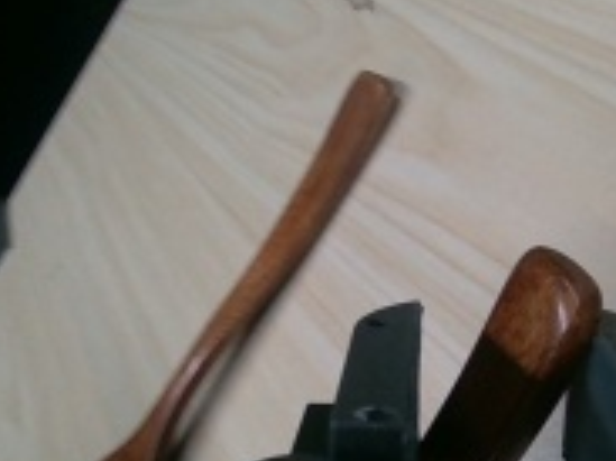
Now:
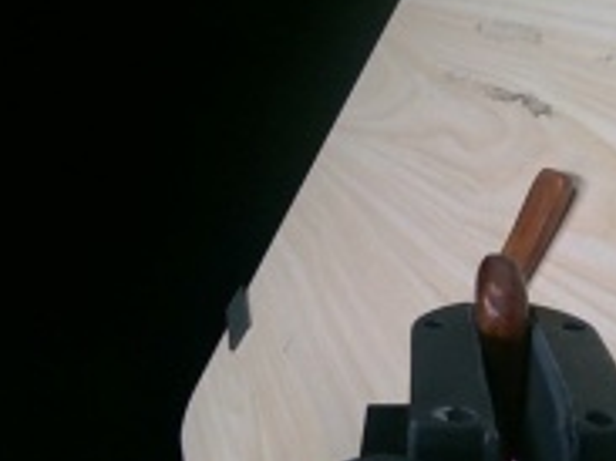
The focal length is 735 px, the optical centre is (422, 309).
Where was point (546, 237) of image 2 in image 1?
[362, 154]
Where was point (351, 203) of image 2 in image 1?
[136, 104]
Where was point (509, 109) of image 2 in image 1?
[326, 0]
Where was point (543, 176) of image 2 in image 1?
[361, 81]
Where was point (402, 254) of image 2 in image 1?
[193, 167]
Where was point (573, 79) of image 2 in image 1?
out of view
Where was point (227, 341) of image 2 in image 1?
out of view
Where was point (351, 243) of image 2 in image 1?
[134, 153]
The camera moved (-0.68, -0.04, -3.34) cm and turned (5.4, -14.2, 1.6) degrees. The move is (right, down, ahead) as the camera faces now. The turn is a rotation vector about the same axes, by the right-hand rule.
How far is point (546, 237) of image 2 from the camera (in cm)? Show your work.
In image 1: (362, 154)
Lens distortion: small
With the camera's turn undone = (362, 154) rotated by (-5.4, 14.2, -1.6) degrees = (542, 223)
Parallax in y = 223 - 237 = -14 px
Pixels from centre = 223 - 309 = -86 px
Depth = (focal length * move down - pixels from centre * move ahead) / parallax = (735 * (-0.04) - (-86) * (-3.34)) / (-14) = (-29.4 - 287.24) / (-14) = -316.64 / (-14) = 22.6 cm
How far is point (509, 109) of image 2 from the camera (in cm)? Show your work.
In image 1: (326, 0)
Lens distortion: small
With the camera's turn undone = (326, 0) rotated by (-5.4, 14.2, -1.6) degrees = (502, 80)
Parallax in y = 80 - 109 = -29 px
Pixels from centre = 80 - 309 = -229 px
Depth = (focal length * move down - pixels from centre * move ahead) / parallax = (735 * (-0.04) - (-229) * (-3.34)) / (-29) = (-29.4 - 764.86) / (-29) = -794.26 / (-29) = 27.4 cm
